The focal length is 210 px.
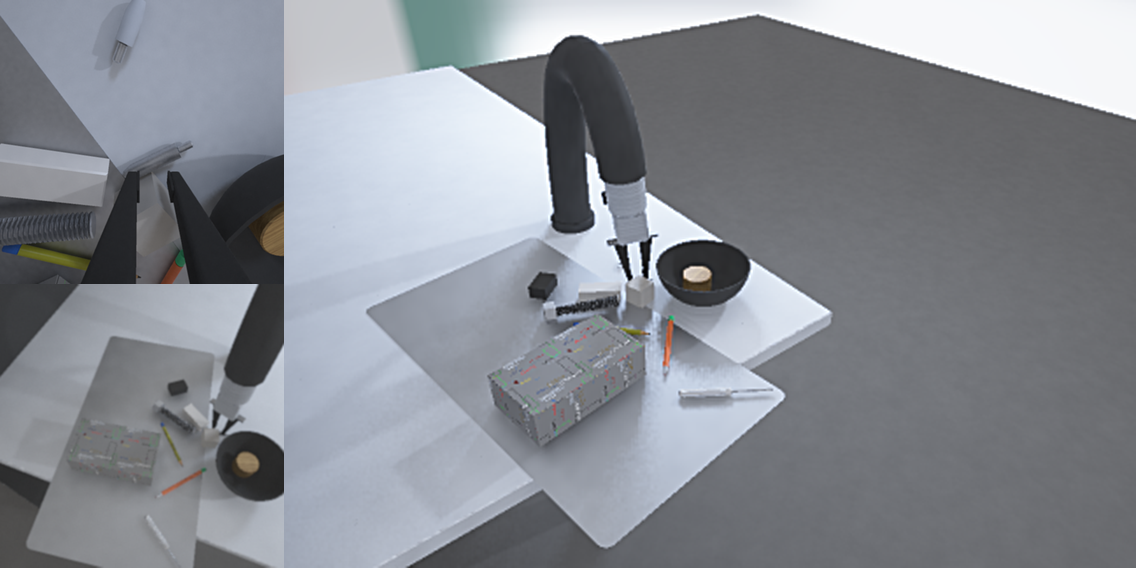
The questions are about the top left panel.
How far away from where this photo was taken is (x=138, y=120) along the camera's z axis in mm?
140

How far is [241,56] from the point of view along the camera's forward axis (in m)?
0.126

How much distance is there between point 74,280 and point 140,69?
0.212 metres

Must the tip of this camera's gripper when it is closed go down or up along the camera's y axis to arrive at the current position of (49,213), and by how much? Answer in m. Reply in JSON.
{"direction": "down", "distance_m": 0.035}

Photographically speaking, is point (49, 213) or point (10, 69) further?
point (49, 213)

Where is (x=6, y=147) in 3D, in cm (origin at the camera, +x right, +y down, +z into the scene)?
(-8.8, 0.3, 13.5)

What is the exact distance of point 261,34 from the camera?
122mm

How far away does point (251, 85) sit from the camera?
13.5 centimetres

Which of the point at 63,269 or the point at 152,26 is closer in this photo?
the point at 152,26

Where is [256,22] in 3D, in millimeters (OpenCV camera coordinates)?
(66, -68, 119)

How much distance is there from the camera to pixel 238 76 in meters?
0.132

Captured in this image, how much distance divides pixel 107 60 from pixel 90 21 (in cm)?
2.1

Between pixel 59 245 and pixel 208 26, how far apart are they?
0.674 feet

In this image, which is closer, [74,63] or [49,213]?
[74,63]

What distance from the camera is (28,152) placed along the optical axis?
0.442ft

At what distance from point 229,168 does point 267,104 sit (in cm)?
5.4

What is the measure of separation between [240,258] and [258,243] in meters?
0.024

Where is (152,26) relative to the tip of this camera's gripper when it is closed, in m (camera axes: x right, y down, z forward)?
(-0.002, -0.088, -0.022)

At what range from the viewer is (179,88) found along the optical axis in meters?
0.132

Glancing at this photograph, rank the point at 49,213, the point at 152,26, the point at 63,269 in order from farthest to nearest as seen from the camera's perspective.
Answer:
the point at 63,269
the point at 49,213
the point at 152,26

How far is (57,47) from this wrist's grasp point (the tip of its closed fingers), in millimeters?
97

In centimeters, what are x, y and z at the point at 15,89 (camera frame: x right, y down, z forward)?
(-7.6, -3.2, 12.4)

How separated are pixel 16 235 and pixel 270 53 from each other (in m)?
0.206

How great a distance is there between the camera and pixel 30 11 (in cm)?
10.8

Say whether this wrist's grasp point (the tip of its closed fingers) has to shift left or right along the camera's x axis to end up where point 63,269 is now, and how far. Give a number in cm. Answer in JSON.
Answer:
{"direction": "left", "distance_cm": 8.4}

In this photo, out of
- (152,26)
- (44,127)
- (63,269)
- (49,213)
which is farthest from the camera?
(63,269)

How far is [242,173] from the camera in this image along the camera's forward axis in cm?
16.6
